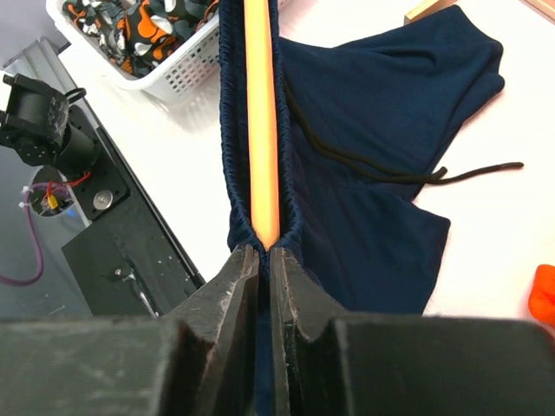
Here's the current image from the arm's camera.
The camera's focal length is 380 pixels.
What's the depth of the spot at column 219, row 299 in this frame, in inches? roughly 3.5 inches
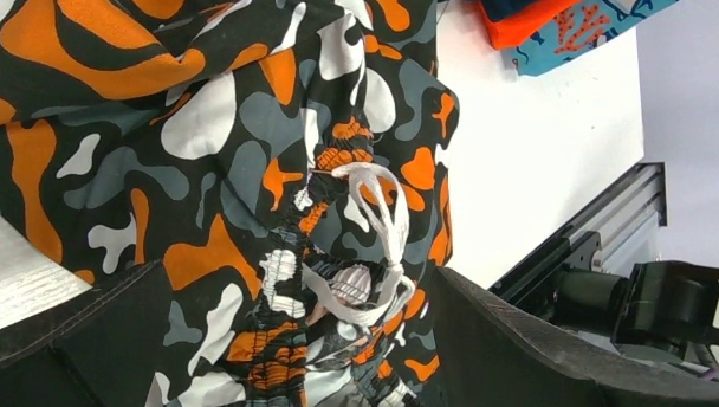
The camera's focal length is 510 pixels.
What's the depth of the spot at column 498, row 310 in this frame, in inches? roughly 4.2 inches
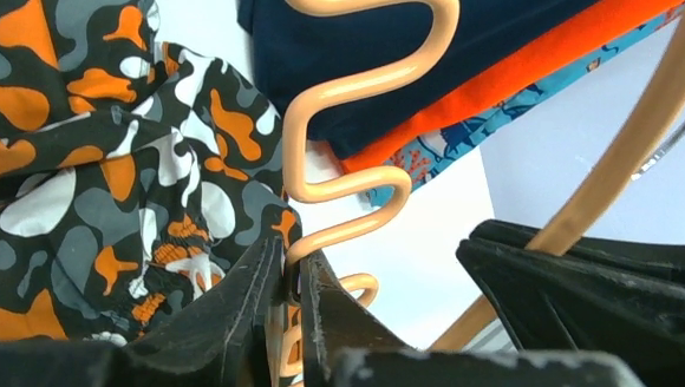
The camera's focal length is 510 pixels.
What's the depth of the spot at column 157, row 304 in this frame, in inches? roughly 11.5 inches
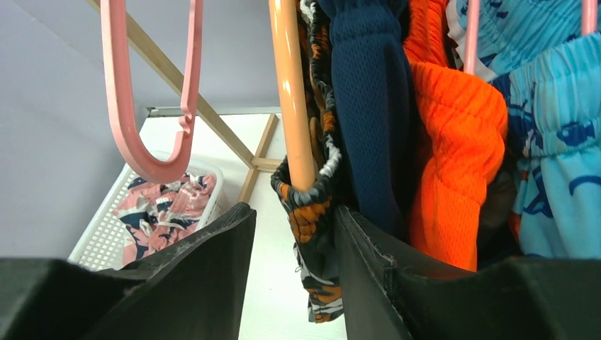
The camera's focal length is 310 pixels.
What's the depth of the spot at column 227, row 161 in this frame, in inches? roughly 28.5 inches
